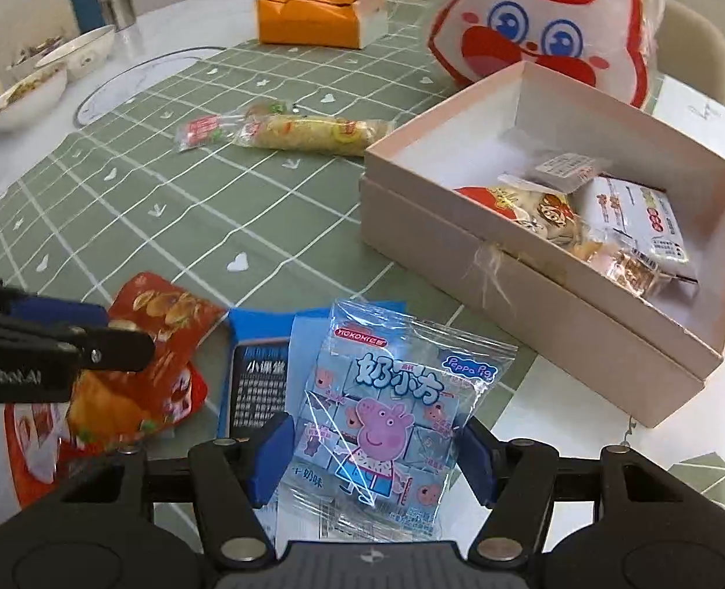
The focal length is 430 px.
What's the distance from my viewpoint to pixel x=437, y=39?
Approx. 13.8 in
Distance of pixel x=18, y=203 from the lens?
Approx. 13.6 in
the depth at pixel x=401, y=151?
Approx. 9.3 in
